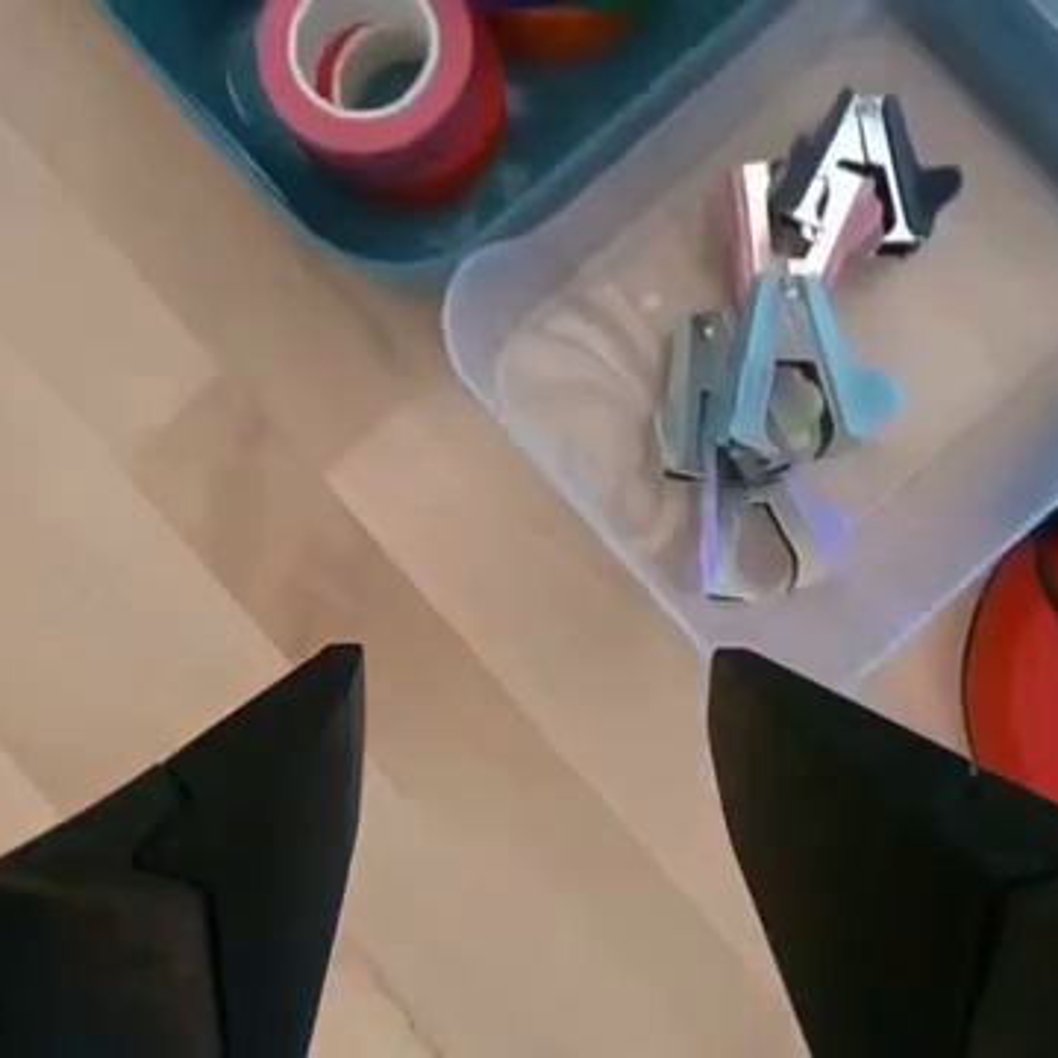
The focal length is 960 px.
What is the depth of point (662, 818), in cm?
30.6
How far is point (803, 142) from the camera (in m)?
0.291
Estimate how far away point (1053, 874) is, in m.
0.059
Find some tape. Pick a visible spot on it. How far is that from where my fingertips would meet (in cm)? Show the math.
Where the fingertips would meet: at (548, 689), depth ≈ 10.9 cm
Tape: at (407, 145), depth ≈ 26.4 cm
Forward = object depth - fingertip depth = 26.4 - 10.9 = 15.5 cm
Right of the fingertips ≈ -2.4 cm
Down from the fingertips ≈ -12.4 cm
Straight-line distance = √(forward² + right² + down²) = √(15.5² + (-2.4)² + (-12.4)²) = 20.0 cm
